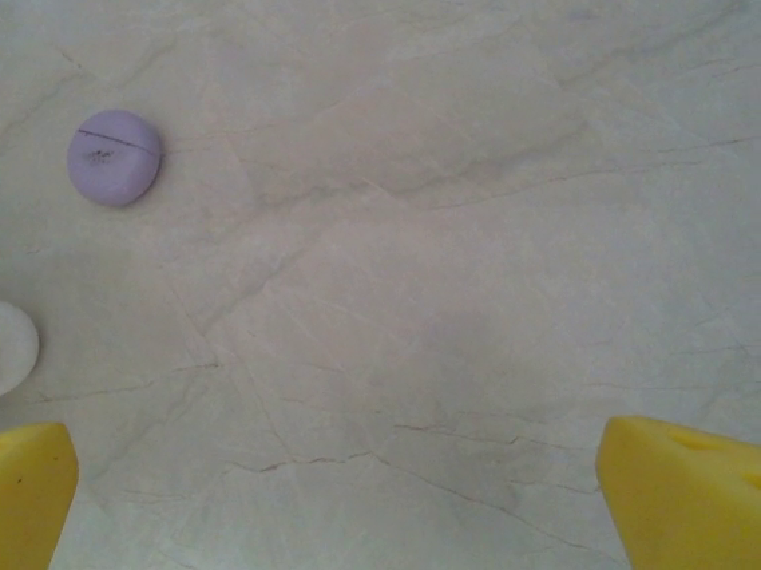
Would you mind estimating how wide the purple case @ <114, 157> is? I need it in millimeters. Just the number.
50
Range to the purple case @ <114, 157>? I need it in millimeters. Just the number.
260
